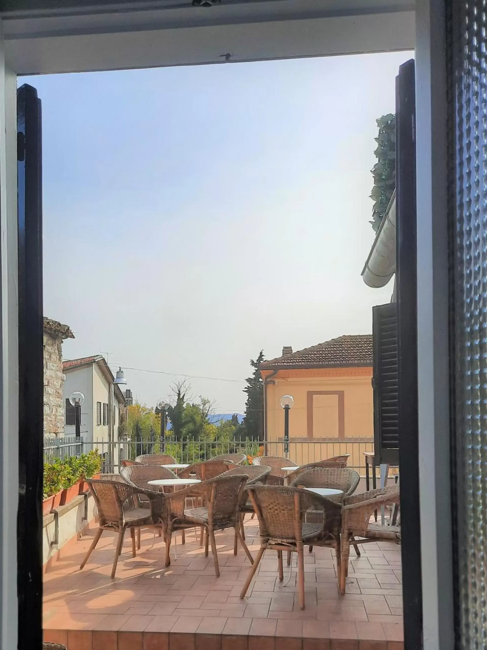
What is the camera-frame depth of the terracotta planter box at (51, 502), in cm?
508.2
